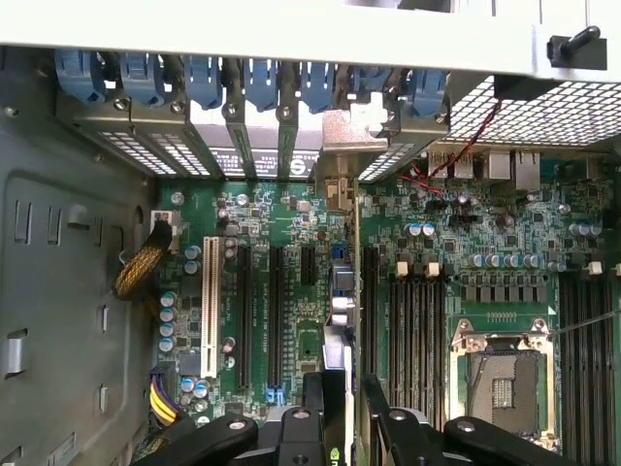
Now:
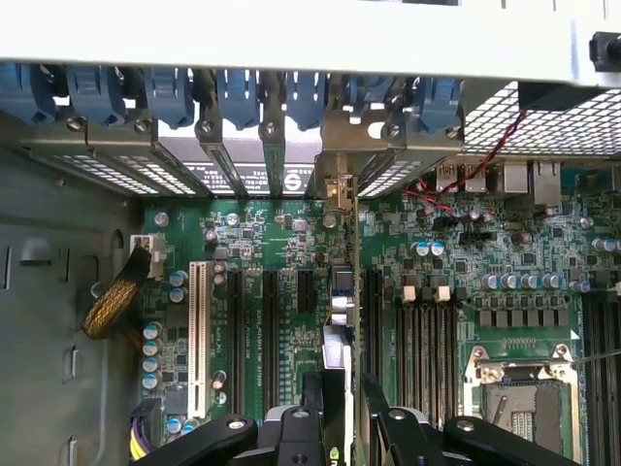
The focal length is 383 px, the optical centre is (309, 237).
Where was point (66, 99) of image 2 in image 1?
[113, 83]
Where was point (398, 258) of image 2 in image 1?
[392, 238]
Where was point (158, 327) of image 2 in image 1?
[174, 296]
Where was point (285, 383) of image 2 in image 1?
[288, 350]
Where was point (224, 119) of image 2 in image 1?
[248, 102]
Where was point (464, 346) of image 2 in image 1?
[451, 318]
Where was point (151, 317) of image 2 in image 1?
[167, 288]
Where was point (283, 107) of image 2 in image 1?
[297, 94]
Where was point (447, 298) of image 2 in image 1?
[437, 273]
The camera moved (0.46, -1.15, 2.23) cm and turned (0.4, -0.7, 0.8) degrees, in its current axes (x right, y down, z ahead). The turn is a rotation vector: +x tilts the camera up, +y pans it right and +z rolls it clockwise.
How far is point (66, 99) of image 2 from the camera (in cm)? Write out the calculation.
In image 1: (113, 83)
Lens distortion: small
Corrected for the turn = (113, 83) rotated by (-0.4, 0.7, -0.8) degrees = (117, 90)
Shift in x = 117 - 66 = 51 px
Pixels from centre = 117 - 309 = -192 px
Depth = (focal length · move right - pixels from centre · move ahead) / shift = (383 · 0.46 - (-192) · 2.23) / 51 = (176.18 - (-428.16)) / 51 = 604.34 / 51 = 11.8 cm
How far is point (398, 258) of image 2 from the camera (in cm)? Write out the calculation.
In image 1: (392, 238)
Lens distortion: small
Corrected for the turn = (392, 238) rotated by (-0.4, 0.7, -0.8) degrees = (397, 239)
Shift in y = 239 - 258 = -19 px
Pixels from centre = 239 - 237 = 2 px
Depth = (focal length · move down - pixels from centre · move ahead) / shift = (383 · (-1.15) - 2 · 2.23) / (-19) = (-440.45 - 4.46) / (-19) = -444.91 / (-19) = 23.4 cm
